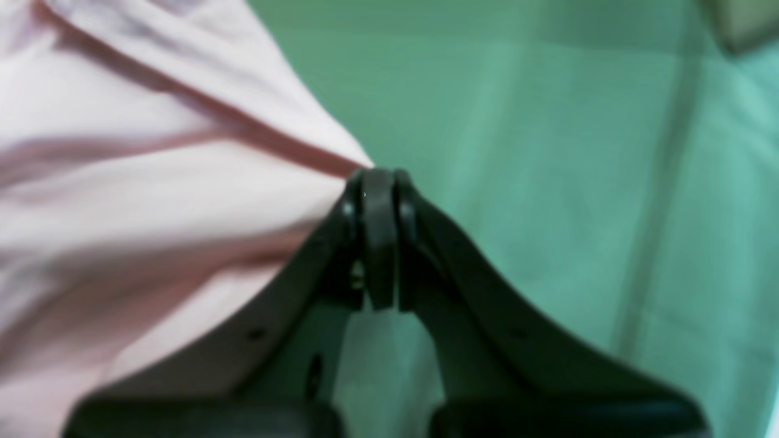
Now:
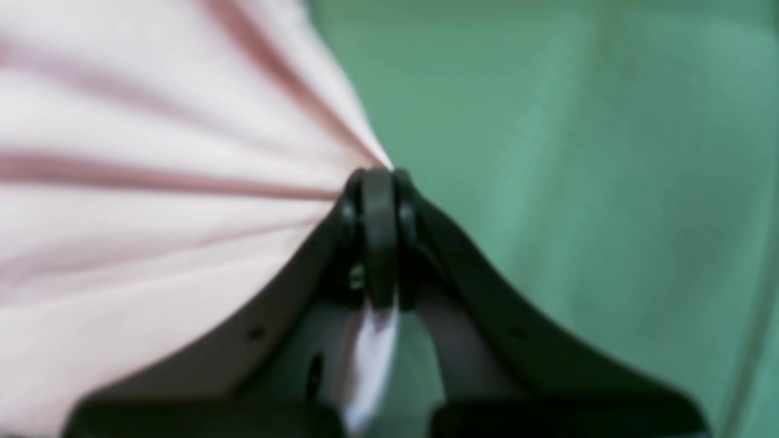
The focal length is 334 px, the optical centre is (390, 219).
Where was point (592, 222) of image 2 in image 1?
[540, 195]
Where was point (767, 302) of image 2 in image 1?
[659, 268]
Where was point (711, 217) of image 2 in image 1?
[622, 203]
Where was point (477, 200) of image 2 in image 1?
[462, 170]
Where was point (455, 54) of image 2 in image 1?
[453, 68]
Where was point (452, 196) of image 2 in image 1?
[445, 164]
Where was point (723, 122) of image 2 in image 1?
[632, 139]
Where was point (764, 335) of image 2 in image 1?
[657, 291]
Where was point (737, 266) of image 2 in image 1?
[639, 240]
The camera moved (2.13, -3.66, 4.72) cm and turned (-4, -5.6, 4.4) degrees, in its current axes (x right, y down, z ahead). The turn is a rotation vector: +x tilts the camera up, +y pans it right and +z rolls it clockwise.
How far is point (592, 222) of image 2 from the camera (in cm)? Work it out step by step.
Match in image 1: (540, 195)
Lens distortion: small
Corrected for the turn = (540, 195) rotated by (4, 5.6, -4.4) degrees = (579, 156)
Disparity in y = 156 − 222 = -66 px
Pixels from centre = 156 − 219 = -63 px
Depth = (focal length × move down − pixels from centre × move ahead) / disparity = (334 × (-3.66) − (-63) × 4.72) / (-66) = (-1222.44 − (-297.36)) / (-66) = -925.08 / (-66) = 14.0 cm
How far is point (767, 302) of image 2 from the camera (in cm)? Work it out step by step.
Match in image 1: (659, 268)
Lens distortion: too large to triangulate
Depth ≈ 15.7 cm
